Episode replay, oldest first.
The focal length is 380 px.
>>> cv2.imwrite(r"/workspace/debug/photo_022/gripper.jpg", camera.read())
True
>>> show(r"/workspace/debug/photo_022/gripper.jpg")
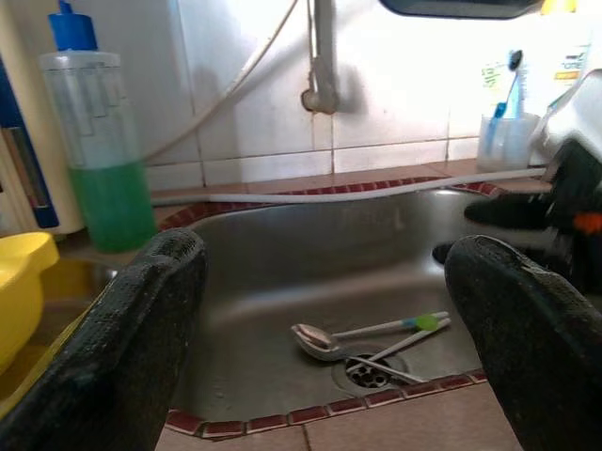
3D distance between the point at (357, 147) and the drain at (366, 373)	32.3 centimeters
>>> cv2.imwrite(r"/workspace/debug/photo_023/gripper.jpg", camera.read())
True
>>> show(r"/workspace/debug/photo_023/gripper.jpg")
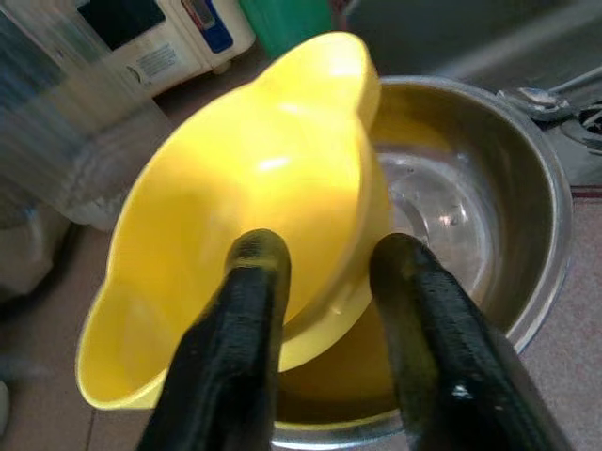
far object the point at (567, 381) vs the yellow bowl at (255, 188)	The yellow bowl at (255, 188)
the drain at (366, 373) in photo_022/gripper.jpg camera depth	41.6 centimeters
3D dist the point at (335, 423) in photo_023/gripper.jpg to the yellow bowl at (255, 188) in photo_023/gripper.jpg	10.8 centimeters
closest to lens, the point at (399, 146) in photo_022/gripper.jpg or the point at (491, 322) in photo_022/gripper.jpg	The point at (491, 322) in photo_022/gripper.jpg
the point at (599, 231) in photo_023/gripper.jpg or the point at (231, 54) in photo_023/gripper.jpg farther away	The point at (231, 54) in photo_023/gripper.jpg
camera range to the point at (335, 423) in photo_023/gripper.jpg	9.8 centimeters
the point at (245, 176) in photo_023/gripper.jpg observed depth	17.5 centimeters
